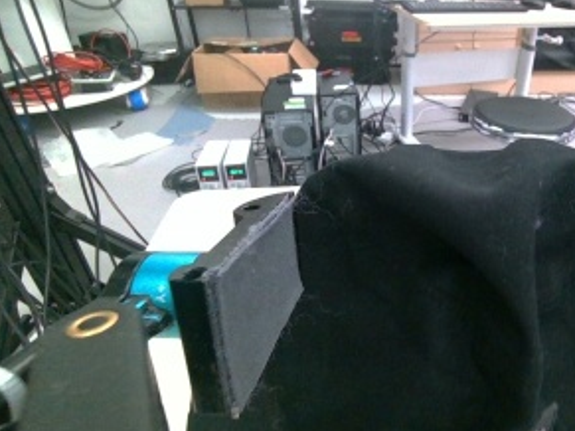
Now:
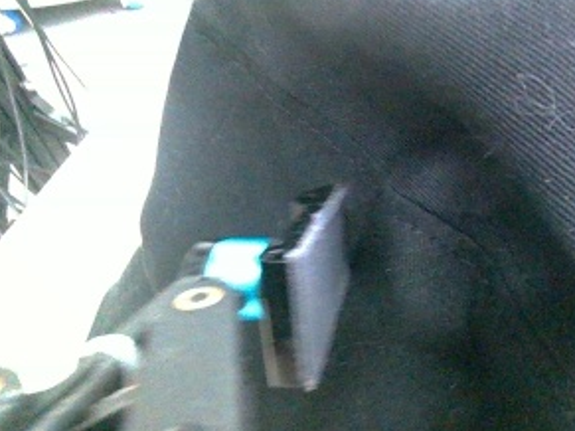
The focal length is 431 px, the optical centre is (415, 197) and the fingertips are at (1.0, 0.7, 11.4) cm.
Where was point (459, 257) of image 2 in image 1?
[466, 320]
